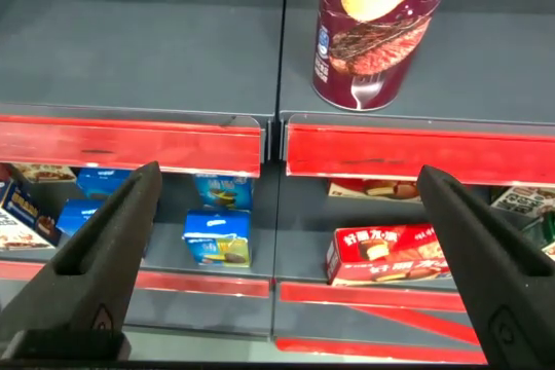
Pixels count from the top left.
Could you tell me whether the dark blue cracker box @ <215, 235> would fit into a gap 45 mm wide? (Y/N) N
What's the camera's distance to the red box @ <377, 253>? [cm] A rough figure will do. Roughly 48 cm.
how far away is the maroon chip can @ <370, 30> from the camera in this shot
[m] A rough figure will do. 0.18 m, roughly.
